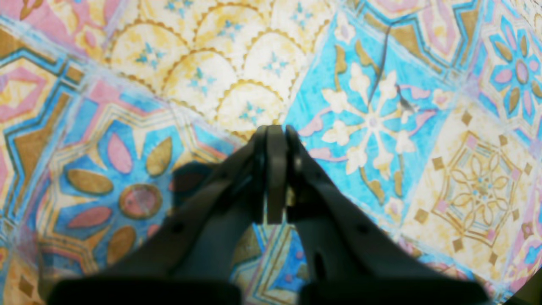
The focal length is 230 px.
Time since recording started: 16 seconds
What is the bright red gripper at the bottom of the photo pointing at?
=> The gripper is black, not red; it points at the patterned surface.
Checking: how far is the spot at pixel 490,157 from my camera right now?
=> 15.9 cm
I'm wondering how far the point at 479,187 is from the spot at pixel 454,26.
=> 10.9 cm
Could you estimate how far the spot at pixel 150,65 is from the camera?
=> 10.9 cm
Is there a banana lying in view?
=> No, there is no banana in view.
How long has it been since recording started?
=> 16 seconds
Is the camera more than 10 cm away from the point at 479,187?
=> yes
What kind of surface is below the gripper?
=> A colorful surface with a patchwork tile pattern.
